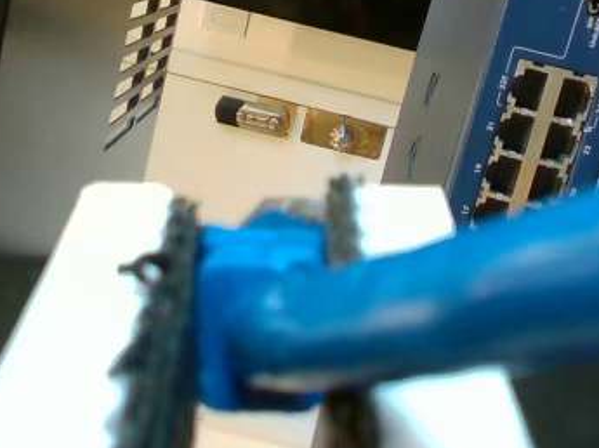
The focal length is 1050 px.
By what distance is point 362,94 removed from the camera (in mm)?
2932

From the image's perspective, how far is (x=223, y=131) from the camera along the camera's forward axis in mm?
2989

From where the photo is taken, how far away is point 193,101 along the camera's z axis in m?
2.971

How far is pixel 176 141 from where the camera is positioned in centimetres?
301.5

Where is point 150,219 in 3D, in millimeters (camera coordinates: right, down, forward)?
(-14, 0, 98)

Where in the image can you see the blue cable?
[556,280]

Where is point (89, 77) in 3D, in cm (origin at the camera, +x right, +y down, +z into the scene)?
(-9.5, -6.6, 47.6)

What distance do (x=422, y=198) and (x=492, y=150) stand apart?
0.238m

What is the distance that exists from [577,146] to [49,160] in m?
0.216

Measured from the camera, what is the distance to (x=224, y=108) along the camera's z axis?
296.0cm

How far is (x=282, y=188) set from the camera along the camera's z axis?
3.035 meters

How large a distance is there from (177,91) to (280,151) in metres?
0.335

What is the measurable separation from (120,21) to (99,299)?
0.448m

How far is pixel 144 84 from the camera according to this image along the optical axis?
0.625 metres

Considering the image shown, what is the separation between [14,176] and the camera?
1.275 ft
